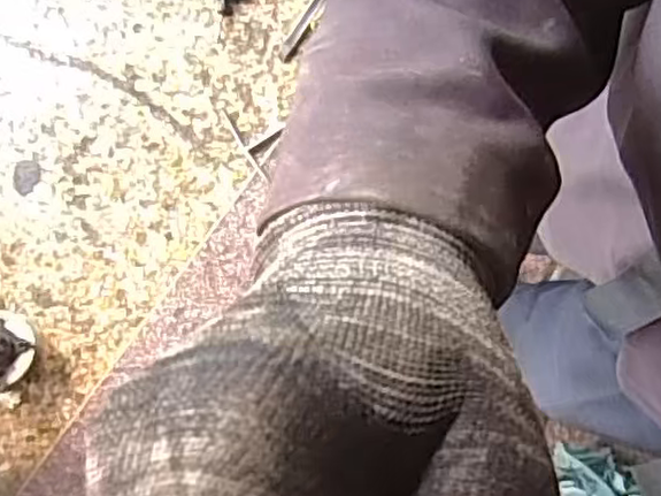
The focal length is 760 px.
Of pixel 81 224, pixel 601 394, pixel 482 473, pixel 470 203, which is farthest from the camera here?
pixel 81 224

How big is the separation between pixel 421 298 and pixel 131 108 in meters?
1.323

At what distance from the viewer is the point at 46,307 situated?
4.275 feet

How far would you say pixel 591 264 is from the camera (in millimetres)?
492

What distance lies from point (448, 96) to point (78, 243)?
1.237 metres

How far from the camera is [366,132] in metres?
0.179

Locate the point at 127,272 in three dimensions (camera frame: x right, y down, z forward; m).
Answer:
(-0.357, 0.040, 1.320)

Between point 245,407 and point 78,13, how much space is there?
4.830ft

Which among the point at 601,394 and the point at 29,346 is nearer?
the point at 601,394

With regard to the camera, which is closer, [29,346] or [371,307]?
[371,307]

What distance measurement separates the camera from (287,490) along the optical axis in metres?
0.111

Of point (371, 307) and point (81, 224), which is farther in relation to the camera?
point (81, 224)

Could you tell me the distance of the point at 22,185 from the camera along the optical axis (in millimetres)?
1341

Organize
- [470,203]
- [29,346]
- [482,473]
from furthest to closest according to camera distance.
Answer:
[29,346], [470,203], [482,473]

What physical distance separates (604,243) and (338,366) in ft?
1.230

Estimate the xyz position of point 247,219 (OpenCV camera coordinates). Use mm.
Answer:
(-149, -54, 1346)

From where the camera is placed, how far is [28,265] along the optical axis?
132.0 centimetres

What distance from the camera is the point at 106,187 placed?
1.352 meters

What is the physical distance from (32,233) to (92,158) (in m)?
0.169

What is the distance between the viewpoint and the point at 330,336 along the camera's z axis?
0.130 metres

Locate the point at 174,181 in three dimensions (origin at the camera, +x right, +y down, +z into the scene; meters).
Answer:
(-0.284, -0.123, 1.359)

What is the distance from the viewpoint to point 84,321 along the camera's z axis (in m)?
1.302
